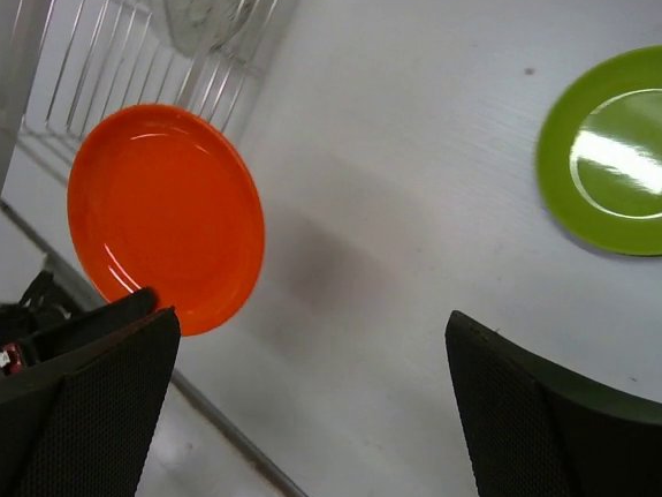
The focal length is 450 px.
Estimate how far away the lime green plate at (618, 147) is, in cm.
34.1
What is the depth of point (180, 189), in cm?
30.5
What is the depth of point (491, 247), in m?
0.40
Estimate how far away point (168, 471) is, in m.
0.60
